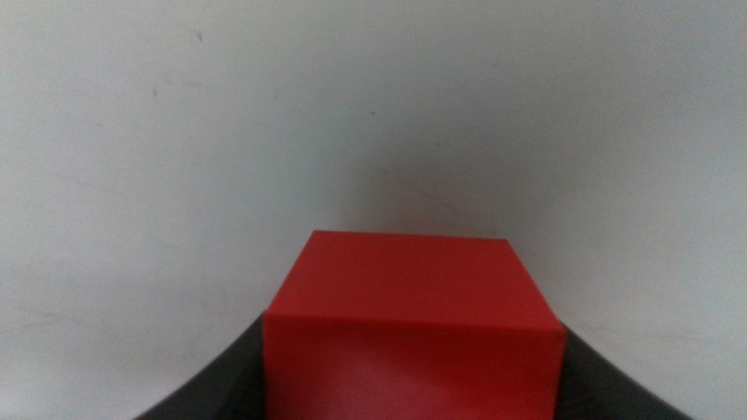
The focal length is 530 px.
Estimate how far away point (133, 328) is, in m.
0.157
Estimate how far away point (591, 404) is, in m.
0.085
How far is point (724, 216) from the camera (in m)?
0.145
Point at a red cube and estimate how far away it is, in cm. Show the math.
Position in the image: (416, 333)
Edge pixels: (264, 325), (560, 325)
Size in pixels = 560 − 264 = 296 px
Physical size ≈ 5.2 cm
Distance = focal length × physical size / size in pixels = 530 × 5.2 / 296 = 9.3 cm
